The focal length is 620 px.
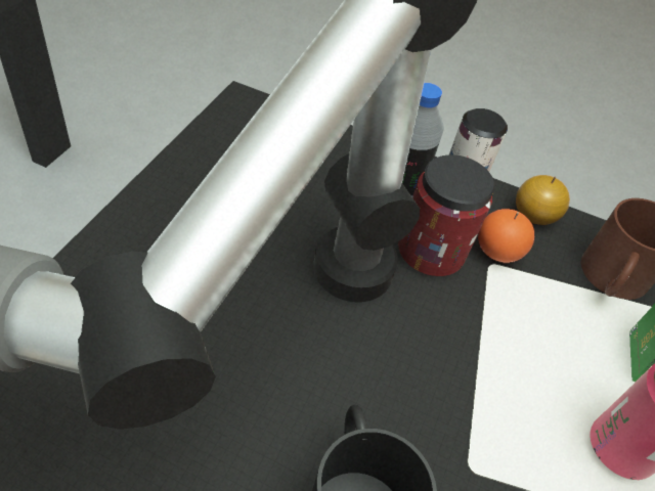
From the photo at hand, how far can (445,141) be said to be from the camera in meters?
2.102

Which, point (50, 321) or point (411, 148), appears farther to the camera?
point (411, 148)

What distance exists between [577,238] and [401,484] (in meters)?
0.428

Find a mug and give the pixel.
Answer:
(631, 254)

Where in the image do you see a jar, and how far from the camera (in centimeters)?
(447,214), 65.0 centimeters

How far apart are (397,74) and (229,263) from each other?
0.718 feet

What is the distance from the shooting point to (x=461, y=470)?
1.906 feet

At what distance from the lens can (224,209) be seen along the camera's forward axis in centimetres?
36.0

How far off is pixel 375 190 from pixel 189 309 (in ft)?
0.913

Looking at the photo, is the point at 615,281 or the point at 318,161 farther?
the point at 615,281

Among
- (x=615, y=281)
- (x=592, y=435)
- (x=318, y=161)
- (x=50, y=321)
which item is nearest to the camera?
(x=50, y=321)

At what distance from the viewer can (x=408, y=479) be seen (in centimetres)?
51.8

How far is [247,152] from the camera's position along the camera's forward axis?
0.374m

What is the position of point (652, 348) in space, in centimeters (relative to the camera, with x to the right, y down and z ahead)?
(33.1, 10.5, 64.3)

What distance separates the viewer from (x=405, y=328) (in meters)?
0.677

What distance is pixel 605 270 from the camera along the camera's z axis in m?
0.727

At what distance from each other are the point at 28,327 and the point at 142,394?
0.077 metres

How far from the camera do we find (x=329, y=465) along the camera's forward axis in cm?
51.4

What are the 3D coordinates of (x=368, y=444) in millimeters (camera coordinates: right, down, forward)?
(34, 165, 513)
